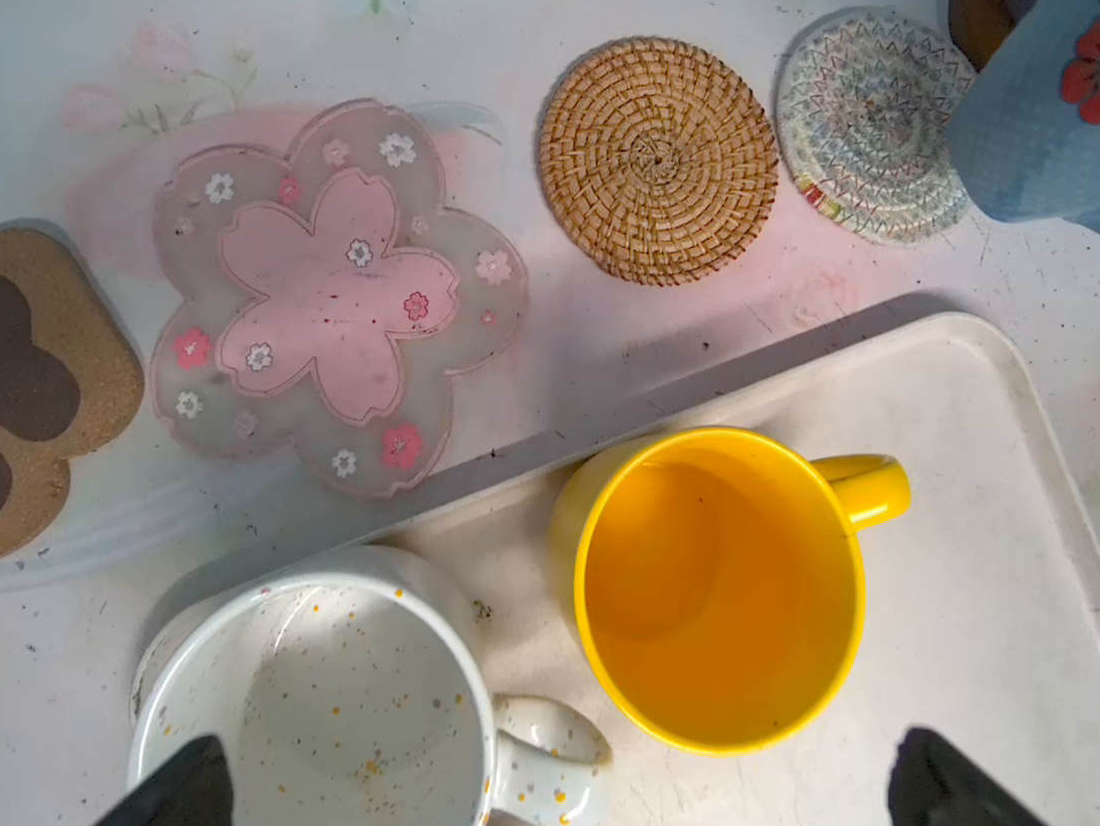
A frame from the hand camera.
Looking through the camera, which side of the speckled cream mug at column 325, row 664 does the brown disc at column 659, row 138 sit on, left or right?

right

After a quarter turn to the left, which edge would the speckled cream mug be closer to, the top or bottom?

bottom

